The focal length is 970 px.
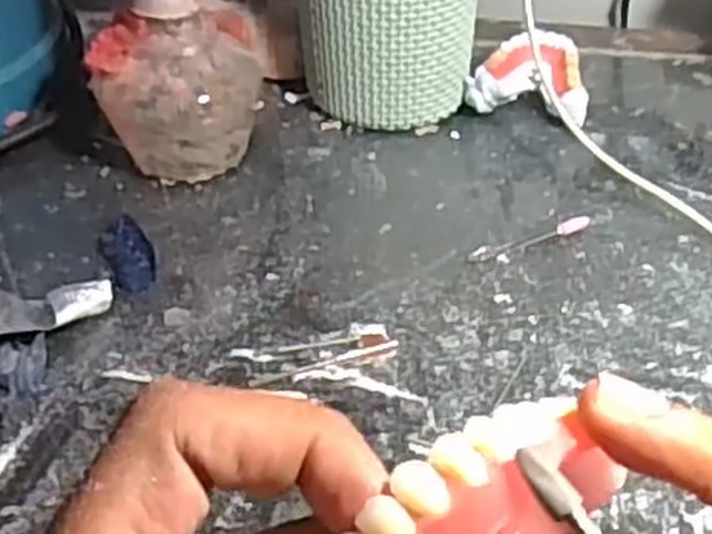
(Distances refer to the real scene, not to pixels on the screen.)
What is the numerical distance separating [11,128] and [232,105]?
11.1 centimetres

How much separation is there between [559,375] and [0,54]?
305mm

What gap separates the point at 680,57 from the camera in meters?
0.58

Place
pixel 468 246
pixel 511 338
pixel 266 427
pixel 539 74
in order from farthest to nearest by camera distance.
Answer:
pixel 539 74, pixel 468 246, pixel 511 338, pixel 266 427

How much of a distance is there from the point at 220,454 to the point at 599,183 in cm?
35.1

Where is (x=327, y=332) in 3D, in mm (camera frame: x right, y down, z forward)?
(-11, 26, 397)

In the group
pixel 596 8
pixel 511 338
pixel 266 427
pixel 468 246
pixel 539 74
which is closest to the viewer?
pixel 266 427

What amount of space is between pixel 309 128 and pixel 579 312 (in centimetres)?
18.7

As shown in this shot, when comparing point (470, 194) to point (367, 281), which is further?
point (470, 194)

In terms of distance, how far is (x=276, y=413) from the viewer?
0.17 m

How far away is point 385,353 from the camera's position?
38.4 cm

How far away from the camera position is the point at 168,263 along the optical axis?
0.43 metres

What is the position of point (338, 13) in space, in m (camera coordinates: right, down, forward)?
(-0.008, -0.122, 0.472)

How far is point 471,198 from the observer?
1.536ft

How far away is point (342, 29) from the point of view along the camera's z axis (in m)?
0.48

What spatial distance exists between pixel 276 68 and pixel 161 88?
116 millimetres

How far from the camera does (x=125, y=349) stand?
39.3cm

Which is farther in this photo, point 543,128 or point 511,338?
point 543,128

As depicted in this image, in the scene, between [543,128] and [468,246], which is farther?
[543,128]

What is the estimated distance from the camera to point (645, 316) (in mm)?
403

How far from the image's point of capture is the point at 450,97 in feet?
1.68

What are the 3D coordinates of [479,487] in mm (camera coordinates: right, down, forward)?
(21, 37, 161)

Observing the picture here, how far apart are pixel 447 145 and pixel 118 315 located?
0.19 metres
